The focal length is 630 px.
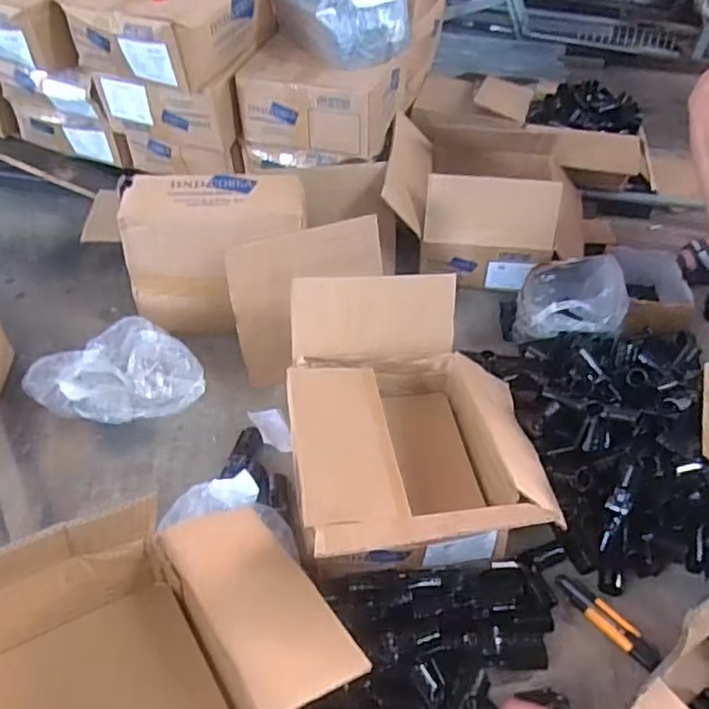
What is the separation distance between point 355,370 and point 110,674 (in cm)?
52.6

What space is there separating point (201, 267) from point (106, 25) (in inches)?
20.54

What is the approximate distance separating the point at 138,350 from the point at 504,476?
62.0 centimetres

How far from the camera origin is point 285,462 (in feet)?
3.299

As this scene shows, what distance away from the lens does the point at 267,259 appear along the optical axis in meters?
1.115

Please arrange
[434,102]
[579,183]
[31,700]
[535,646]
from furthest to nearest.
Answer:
[434,102] → [579,183] → [535,646] → [31,700]

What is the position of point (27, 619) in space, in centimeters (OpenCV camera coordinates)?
(-37.0, 29.9, 71.6)

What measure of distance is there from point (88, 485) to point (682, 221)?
63.21 inches

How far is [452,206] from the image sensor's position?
130.4cm

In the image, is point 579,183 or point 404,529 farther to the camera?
point 579,183

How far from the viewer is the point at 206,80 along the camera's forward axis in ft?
4.088

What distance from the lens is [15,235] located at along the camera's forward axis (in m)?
1.462

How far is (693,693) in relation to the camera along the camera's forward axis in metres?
0.739

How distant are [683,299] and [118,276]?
3.890 ft

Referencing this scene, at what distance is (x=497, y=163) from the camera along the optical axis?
151.0cm

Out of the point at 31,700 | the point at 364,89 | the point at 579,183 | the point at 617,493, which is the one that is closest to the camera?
the point at 31,700

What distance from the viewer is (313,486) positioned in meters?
0.825

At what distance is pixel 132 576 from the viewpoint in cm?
76.5

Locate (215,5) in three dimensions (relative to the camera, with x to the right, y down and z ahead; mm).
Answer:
(-279, -698, 1265)

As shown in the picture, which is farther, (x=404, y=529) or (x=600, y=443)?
(x=600, y=443)

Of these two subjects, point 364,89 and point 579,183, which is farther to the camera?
point 579,183

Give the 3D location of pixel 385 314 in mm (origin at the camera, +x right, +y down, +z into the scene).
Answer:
(51, -66, 1032)

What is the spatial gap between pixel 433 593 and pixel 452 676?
96 mm
